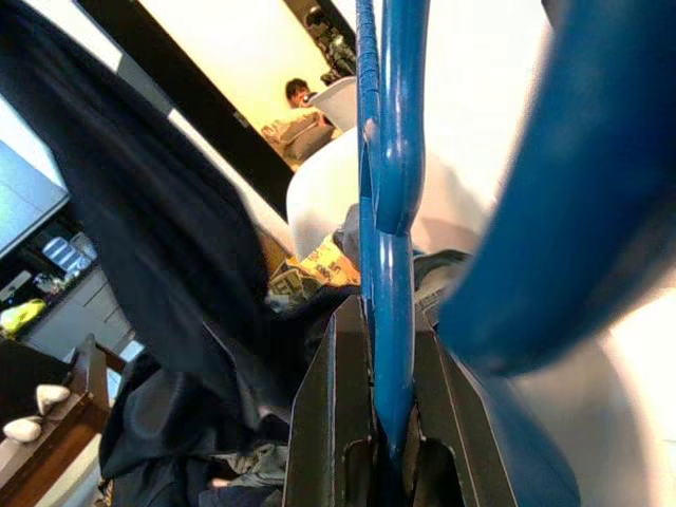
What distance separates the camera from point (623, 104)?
6.7 cm

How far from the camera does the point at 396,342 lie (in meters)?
0.066

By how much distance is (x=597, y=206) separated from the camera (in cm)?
8.1

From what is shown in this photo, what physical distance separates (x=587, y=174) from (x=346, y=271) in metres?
0.348

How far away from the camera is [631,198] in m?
0.075

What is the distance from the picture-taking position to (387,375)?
0.067m

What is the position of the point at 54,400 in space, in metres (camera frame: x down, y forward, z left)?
(0.350, 0.988, 0.657)

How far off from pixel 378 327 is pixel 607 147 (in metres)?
0.050

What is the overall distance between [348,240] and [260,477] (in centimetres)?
23.6

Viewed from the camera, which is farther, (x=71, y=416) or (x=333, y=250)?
(x=71, y=416)

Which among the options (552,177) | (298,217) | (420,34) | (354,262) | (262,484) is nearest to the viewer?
(420,34)

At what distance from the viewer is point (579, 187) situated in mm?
81

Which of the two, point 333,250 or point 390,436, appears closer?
point 390,436

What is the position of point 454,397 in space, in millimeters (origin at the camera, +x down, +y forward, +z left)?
(25, 71, -19)

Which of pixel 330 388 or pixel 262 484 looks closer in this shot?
pixel 330 388

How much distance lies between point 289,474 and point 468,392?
3.2 centimetres

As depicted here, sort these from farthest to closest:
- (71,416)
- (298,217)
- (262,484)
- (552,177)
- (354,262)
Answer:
(71,416) → (298,217) → (354,262) → (262,484) → (552,177)

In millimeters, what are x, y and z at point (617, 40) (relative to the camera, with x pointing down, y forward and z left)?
(-32, 65, -42)

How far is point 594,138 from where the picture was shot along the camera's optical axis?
73 mm

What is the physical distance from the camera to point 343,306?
0.094m

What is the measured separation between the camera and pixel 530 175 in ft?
0.281

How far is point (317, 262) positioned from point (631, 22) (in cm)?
42.6

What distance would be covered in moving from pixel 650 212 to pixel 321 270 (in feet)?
1.300
